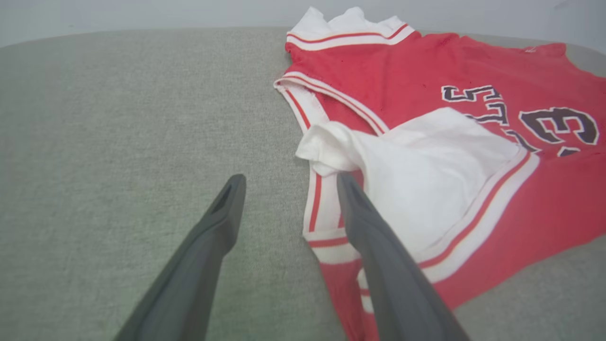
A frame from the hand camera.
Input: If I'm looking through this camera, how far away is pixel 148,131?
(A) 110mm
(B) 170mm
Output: (B) 170mm
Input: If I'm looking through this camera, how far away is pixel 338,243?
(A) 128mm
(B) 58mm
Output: (A) 128mm
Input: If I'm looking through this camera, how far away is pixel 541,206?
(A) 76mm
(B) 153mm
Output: (B) 153mm
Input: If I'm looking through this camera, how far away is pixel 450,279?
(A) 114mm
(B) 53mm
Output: (A) 114mm
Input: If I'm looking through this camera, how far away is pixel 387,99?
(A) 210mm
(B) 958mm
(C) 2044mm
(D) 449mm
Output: (A) 210mm
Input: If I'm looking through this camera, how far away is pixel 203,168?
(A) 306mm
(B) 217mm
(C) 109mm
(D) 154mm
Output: (D) 154mm
